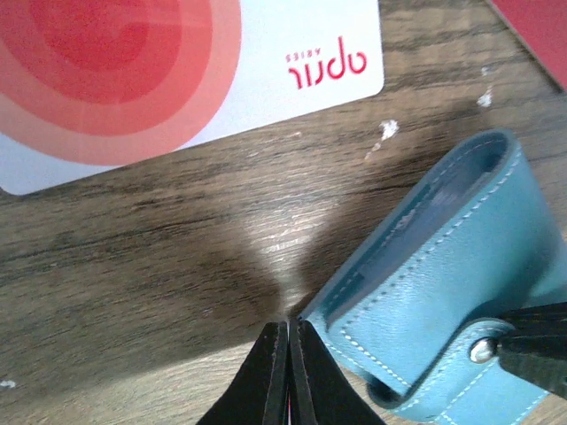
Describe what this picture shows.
A white card with a red circle design and a stitched blue leather-like item with a metal snap lie on a worn wooden surface, with black gripper tips at the bottom and a red corner at the upper right.

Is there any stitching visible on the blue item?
Yes, pale stitching runs along its edges.

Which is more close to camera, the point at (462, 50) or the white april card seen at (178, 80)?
white april card seen at (178, 80)

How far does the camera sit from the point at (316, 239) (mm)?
96

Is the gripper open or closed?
The gripper looks closed, with its black tips together.

